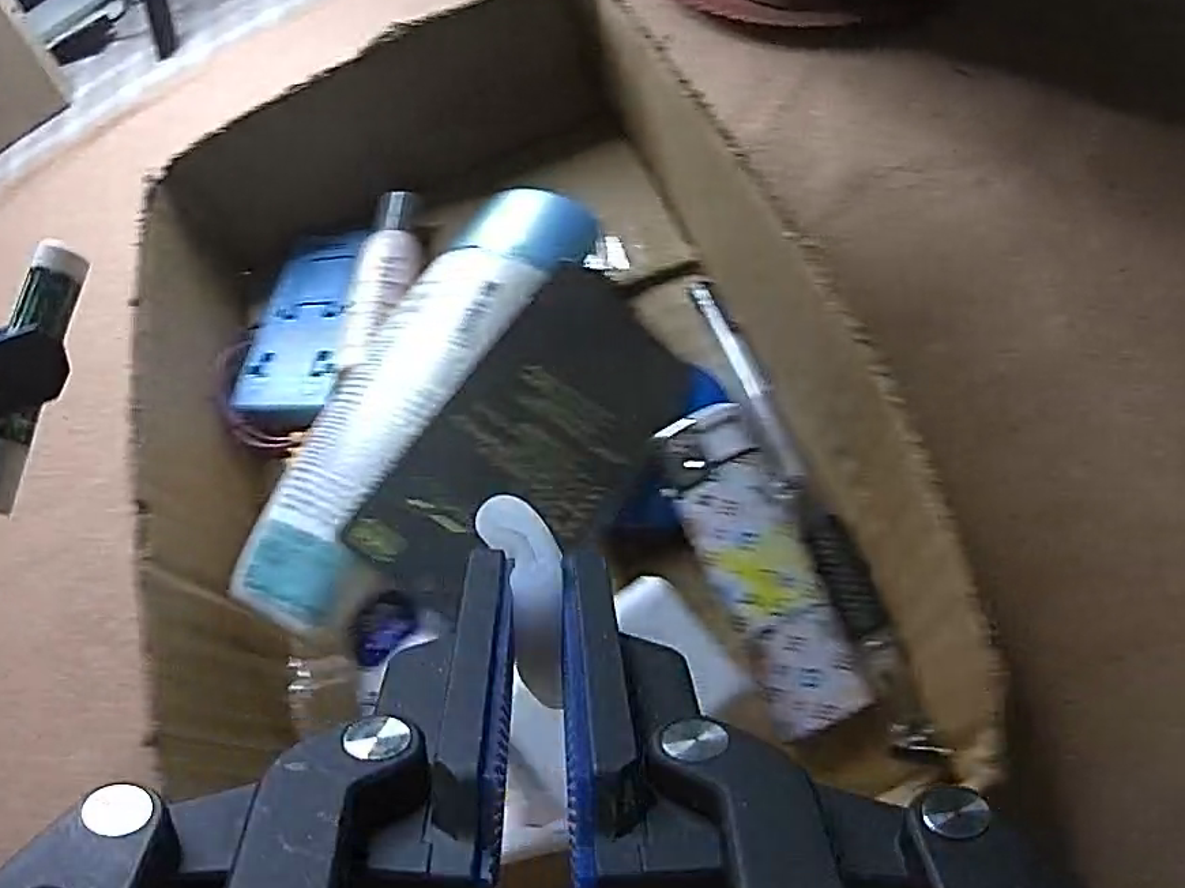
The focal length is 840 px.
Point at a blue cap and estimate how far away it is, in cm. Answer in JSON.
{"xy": [534, 228], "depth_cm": 24.0}
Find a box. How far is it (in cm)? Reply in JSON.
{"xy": [534, 86], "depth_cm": 28.9}
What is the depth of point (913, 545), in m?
0.158
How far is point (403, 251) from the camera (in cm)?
27.1
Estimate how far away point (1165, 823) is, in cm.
14.1
